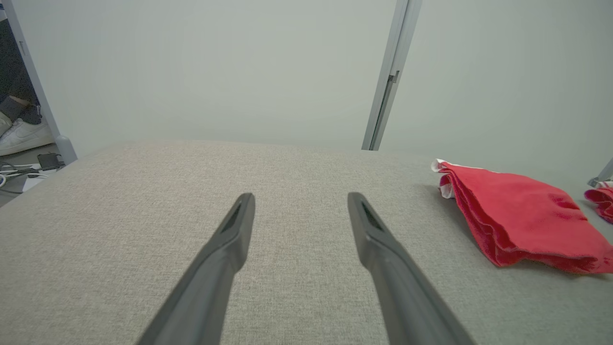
Give me the range from the camera to the spot at pixel (234, 187).
Answer:
Its depth is about 0.314 metres.
What's the z-distance of the spot at pixel (570, 158) from the camera?
Answer:
It's about 0.876 metres away.
From where this photo was taken, how far away is the spot at pixel (123, 50)?
Answer:
I'd estimate 0.612 metres.
how much further back is the spot at pixel (344, 49) compared to the spot at pixel (63, 176)
Answer:
0.327 metres more distance.
Are the camera and the spot at pixel (256, 50) separated by more than 1 metre?
Answer:
no
